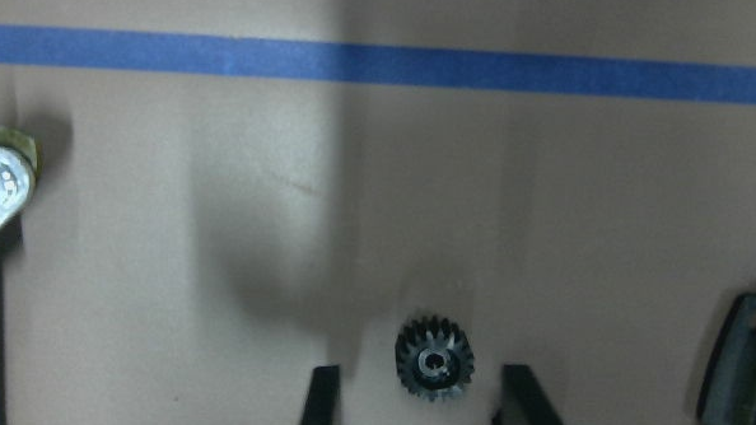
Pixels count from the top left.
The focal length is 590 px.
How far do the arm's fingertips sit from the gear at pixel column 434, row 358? 1.2 centimeters
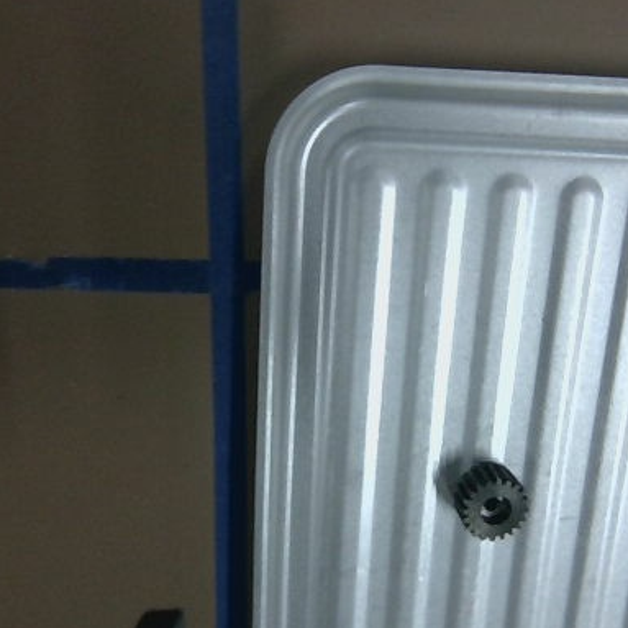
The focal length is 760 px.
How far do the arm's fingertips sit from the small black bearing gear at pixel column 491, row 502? 8.5 centimeters
